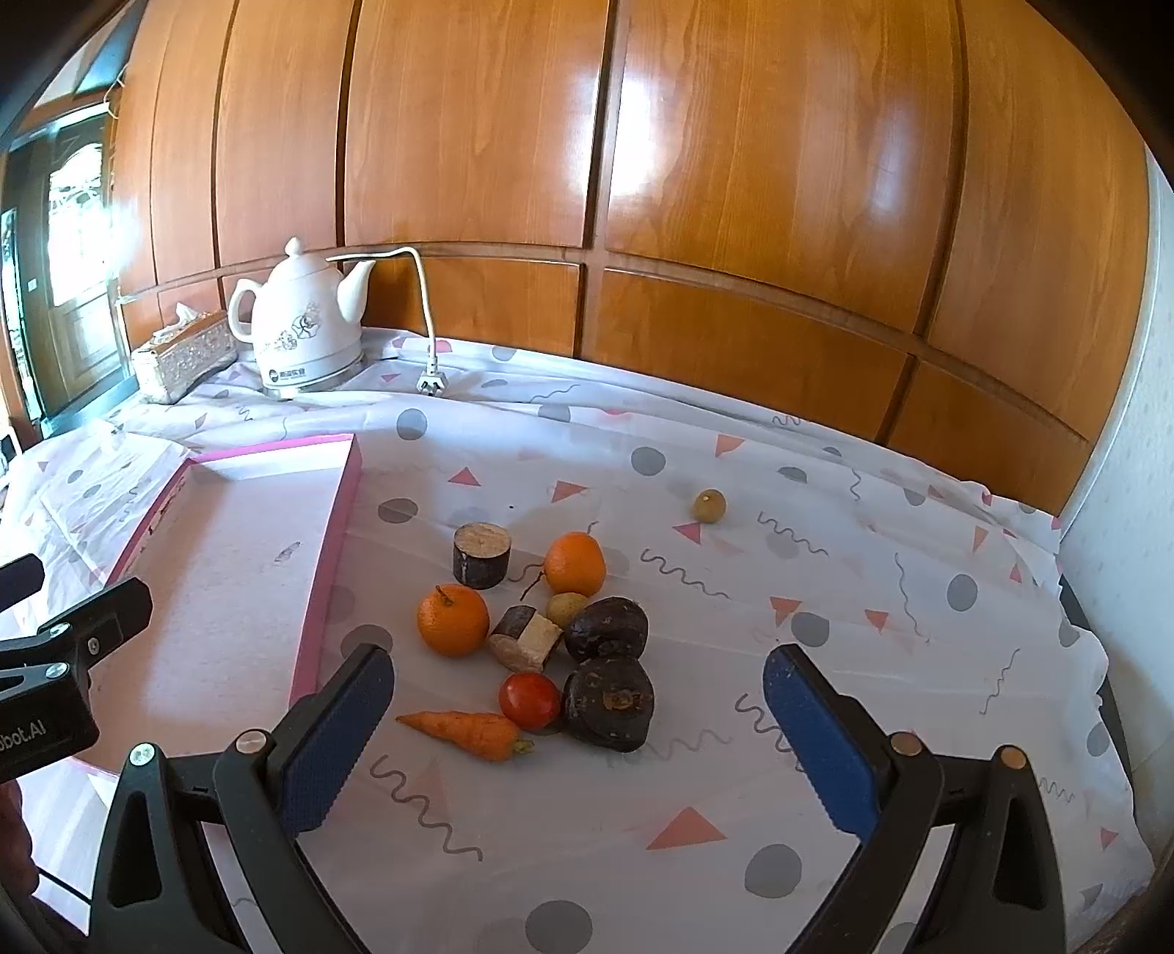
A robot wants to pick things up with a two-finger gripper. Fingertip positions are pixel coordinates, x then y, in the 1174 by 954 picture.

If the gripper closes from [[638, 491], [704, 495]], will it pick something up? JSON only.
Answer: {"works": false, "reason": "misses"}

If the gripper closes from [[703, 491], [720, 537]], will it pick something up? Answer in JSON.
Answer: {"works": true}

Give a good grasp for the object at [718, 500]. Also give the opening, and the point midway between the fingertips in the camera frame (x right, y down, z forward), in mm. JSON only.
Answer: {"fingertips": [[672, 507], [740, 514]], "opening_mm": 59, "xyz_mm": [106, -1, 358]}

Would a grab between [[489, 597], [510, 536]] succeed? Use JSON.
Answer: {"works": true}

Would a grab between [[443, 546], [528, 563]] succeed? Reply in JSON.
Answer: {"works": true}

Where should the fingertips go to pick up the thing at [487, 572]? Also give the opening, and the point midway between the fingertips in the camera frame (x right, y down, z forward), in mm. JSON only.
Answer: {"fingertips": [[437, 563], [526, 559]], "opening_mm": 59, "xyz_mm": [-62, 32, 286]}

